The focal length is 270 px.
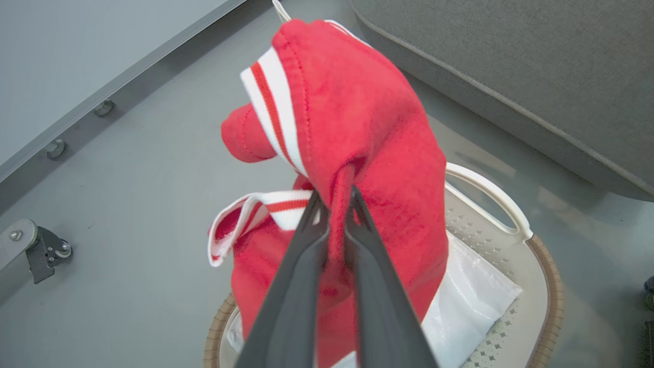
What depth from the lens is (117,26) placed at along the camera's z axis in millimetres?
379

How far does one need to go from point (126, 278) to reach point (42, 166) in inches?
11.50

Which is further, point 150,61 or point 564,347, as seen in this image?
point 150,61

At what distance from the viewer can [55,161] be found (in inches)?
18.24

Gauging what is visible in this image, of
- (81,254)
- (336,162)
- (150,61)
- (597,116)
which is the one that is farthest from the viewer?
(150,61)

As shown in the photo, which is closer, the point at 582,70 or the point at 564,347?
the point at 582,70

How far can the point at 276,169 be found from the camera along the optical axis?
0.443 meters

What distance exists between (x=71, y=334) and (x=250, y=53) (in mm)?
562

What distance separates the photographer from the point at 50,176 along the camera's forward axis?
45.2 cm

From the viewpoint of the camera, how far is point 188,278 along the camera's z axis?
387 millimetres

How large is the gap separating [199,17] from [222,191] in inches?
12.82

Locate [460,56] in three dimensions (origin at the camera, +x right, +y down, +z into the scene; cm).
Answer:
(17.7, -16.9, 33.8)

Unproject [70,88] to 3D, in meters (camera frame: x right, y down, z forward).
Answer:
(-0.393, -0.146, 0.383)

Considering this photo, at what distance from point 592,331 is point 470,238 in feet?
0.812

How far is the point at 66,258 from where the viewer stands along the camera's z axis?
386mm

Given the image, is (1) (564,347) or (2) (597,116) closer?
(2) (597,116)

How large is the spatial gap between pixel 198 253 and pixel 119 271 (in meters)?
0.122

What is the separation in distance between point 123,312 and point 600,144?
0.673 metres

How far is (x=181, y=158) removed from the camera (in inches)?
17.97

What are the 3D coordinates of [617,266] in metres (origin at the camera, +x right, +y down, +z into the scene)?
(0.442, 0.126, 0.373)

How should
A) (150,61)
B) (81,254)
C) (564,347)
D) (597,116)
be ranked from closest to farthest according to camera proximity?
(597,116)
(564,347)
(81,254)
(150,61)

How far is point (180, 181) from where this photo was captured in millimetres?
441

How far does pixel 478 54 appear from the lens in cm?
31.9
